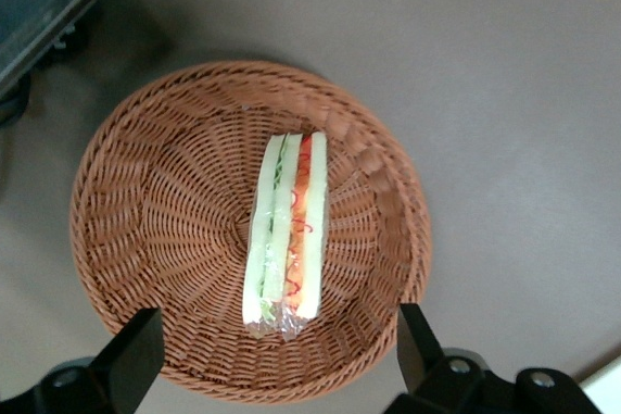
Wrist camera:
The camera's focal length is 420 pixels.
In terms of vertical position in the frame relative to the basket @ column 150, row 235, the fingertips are further down.
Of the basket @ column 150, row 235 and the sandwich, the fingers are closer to the sandwich.
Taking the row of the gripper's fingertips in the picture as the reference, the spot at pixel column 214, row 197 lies above it.
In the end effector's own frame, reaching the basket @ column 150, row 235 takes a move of 15.7 cm to the left, 3.8 cm down and 21.6 cm forward.
